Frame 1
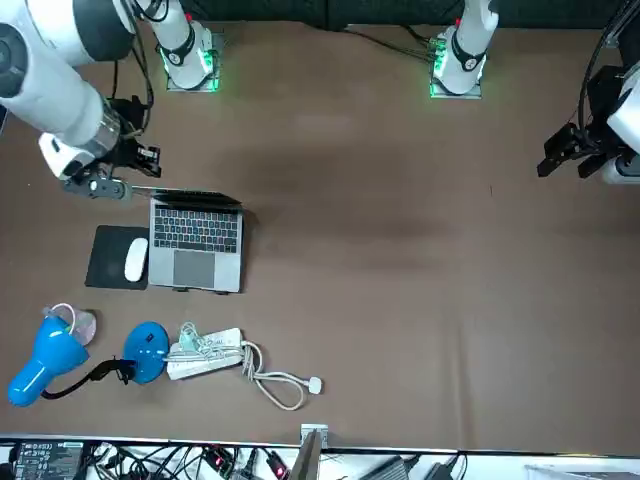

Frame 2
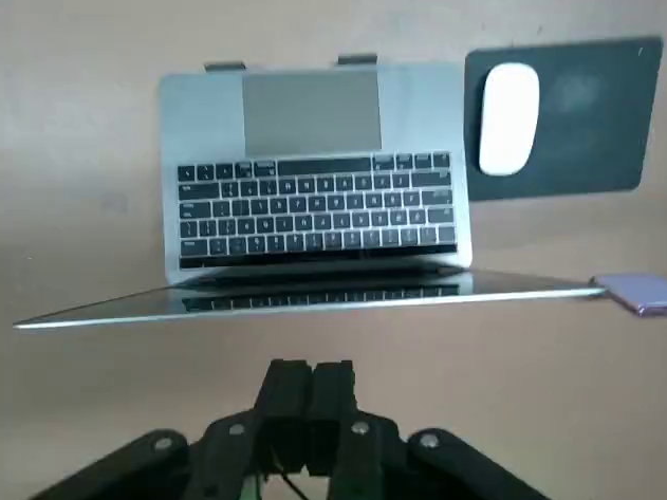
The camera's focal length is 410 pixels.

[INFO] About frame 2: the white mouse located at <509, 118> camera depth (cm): 42.4
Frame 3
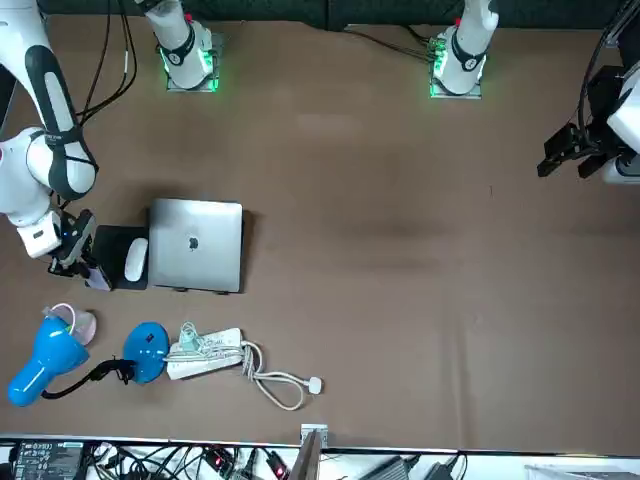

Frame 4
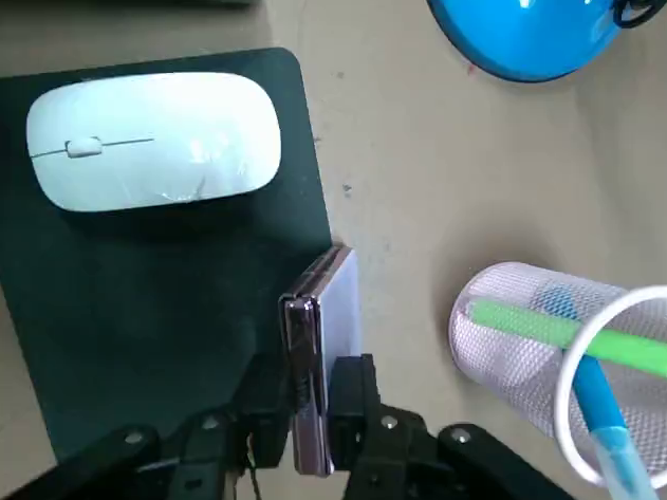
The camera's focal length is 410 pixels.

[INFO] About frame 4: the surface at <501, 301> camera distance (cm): 21.7
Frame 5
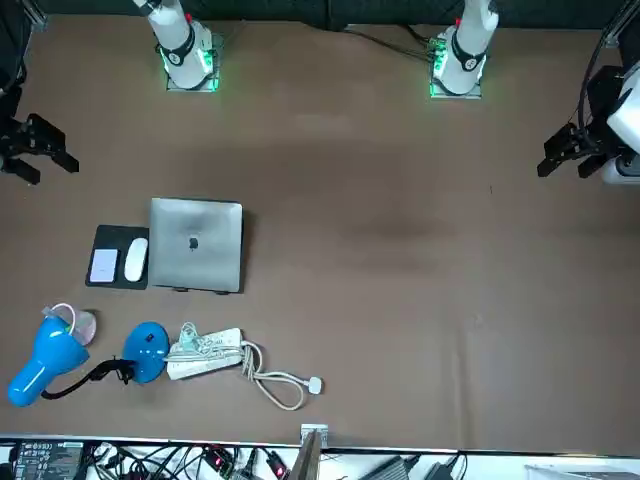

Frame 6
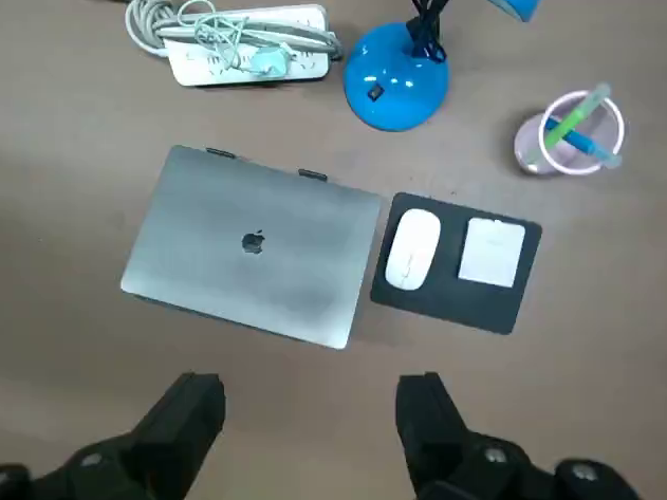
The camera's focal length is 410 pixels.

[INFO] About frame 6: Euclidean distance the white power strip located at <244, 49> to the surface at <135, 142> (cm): 22.9
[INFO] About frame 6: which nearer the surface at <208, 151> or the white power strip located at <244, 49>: white power strip located at <244, 49>
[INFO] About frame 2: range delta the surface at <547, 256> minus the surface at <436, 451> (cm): 40.3
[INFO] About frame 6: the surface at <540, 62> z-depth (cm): 52.7
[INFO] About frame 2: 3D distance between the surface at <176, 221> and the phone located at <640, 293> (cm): 50.8
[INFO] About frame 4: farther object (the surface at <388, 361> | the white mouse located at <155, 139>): surface at <388, 361>
